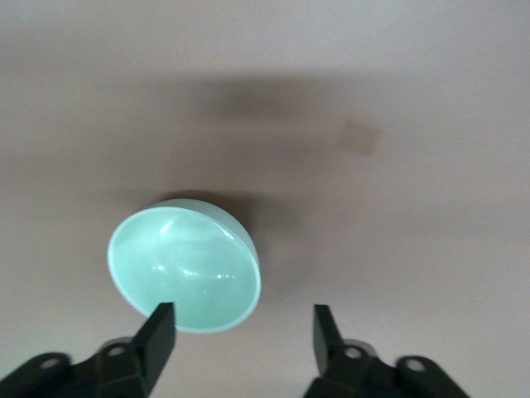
How much does the wrist need to advance for the fingertips to be even with the green bowl near x=184, y=264? Tell me briefly.

Close to 13.3 cm.

Based on this wrist cam shot, is the green bowl near x=184, y=264 left of where the TCP is now? (yes/no)

Yes

